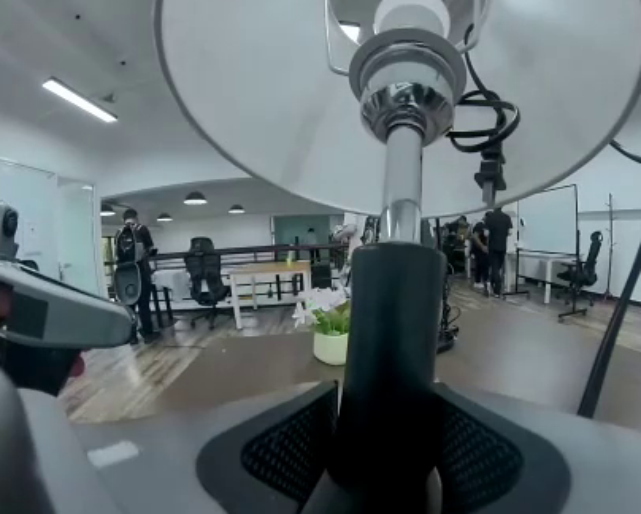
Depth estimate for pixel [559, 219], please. approx. 6.6 ft
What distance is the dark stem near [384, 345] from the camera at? approx. 0.3 ft
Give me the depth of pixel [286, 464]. approx. 0.2 ft
